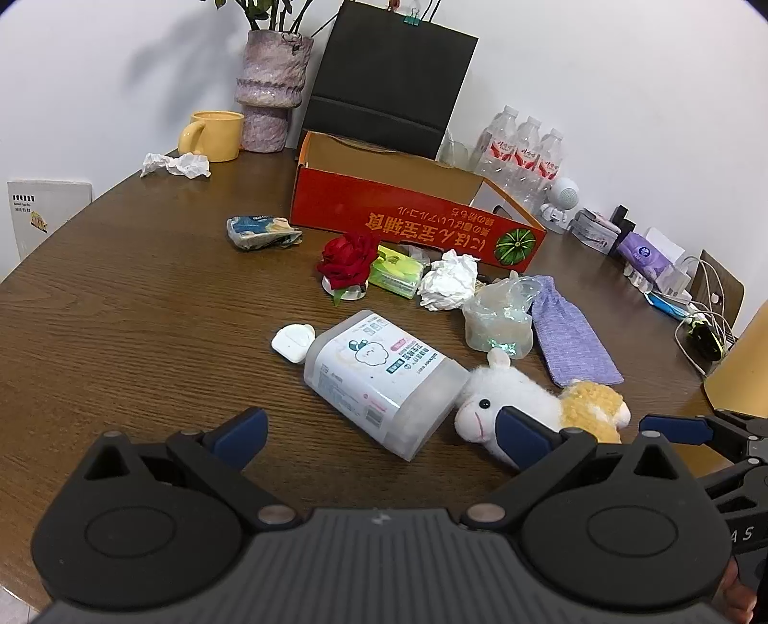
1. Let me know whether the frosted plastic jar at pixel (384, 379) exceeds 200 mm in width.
no
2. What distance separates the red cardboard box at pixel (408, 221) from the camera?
40.4 cm, roughly.
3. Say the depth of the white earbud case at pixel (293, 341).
It's roughly 23.4 cm from the lens.
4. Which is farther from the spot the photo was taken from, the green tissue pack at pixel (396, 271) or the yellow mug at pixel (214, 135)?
the yellow mug
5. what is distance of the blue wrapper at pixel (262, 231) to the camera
Depth: 31.8 cm.
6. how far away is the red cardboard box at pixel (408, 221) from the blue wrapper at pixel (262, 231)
roughly 17.0 cm
